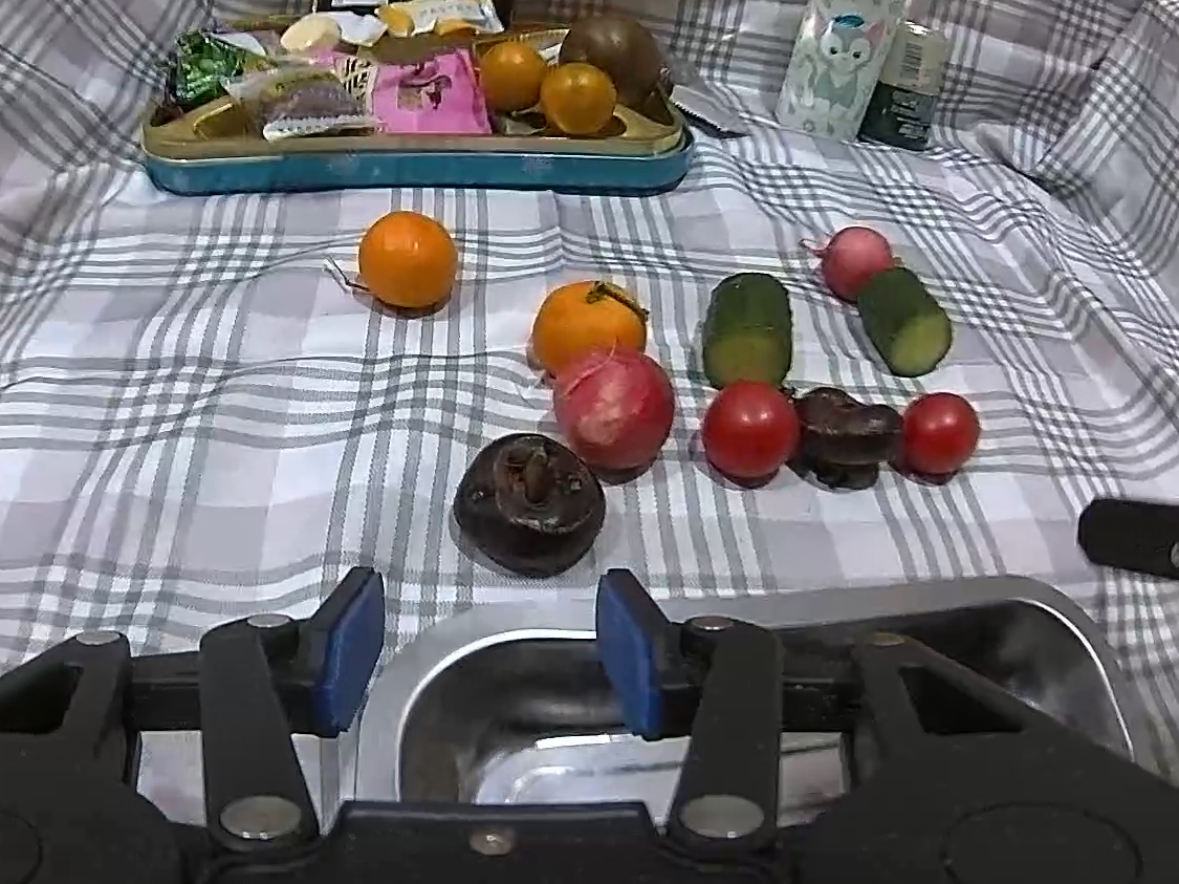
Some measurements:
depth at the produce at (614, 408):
24.5 cm.
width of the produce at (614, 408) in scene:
4.0 cm.
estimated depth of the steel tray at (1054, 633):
21.4 cm.
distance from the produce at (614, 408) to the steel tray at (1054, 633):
18.0 cm.
